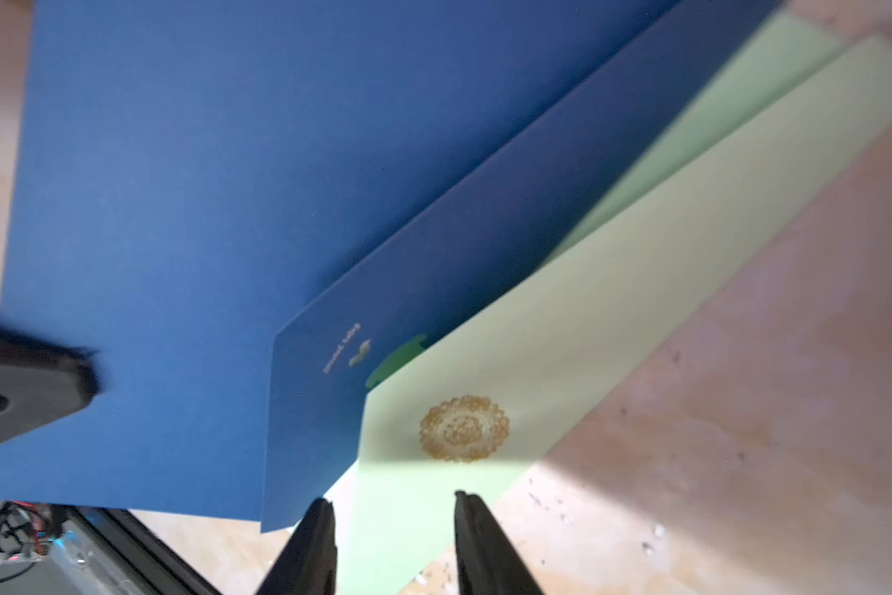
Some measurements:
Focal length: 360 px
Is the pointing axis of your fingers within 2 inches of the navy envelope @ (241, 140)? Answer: no
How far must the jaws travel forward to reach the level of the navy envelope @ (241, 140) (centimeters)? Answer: 2.0 centimeters
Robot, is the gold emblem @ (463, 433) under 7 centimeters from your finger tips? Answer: yes
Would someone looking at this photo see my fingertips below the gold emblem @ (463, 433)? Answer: yes
